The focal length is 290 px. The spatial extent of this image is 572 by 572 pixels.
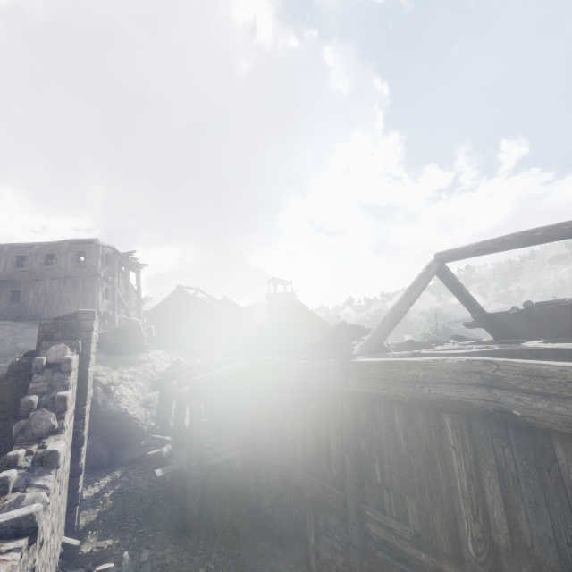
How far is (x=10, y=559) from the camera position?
329 centimetres

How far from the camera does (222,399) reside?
42.3 ft

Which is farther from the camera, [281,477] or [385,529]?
[281,477]

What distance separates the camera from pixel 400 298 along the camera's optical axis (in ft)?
28.2

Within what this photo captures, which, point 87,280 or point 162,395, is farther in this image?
point 87,280

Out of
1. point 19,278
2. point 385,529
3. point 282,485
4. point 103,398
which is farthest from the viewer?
point 19,278

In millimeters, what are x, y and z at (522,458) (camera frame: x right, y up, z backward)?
(3184, -2329, -3852)

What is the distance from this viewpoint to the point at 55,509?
5.58 metres

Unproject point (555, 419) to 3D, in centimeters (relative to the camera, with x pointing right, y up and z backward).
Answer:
(334, -166, -354)

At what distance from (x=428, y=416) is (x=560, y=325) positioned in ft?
27.5

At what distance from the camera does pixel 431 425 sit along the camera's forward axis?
494cm

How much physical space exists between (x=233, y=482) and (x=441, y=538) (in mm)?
8742

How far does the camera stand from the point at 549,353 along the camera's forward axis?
5.42 m

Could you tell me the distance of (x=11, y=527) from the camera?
3650 millimetres

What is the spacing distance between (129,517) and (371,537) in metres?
7.88

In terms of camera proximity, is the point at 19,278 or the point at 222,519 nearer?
the point at 222,519

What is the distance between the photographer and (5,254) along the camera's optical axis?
21.9m

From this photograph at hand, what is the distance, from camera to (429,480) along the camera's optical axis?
488cm

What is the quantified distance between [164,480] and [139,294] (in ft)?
66.4

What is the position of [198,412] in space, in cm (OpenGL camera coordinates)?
(-278, -404, -913)

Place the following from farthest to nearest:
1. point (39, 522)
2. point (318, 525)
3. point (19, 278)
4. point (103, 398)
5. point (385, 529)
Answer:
point (19, 278) > point (103, 398) > point (318, 525) > point (385, 529) > point (39, 522)

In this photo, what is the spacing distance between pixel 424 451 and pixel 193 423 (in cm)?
687

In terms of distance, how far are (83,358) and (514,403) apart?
33.8ft
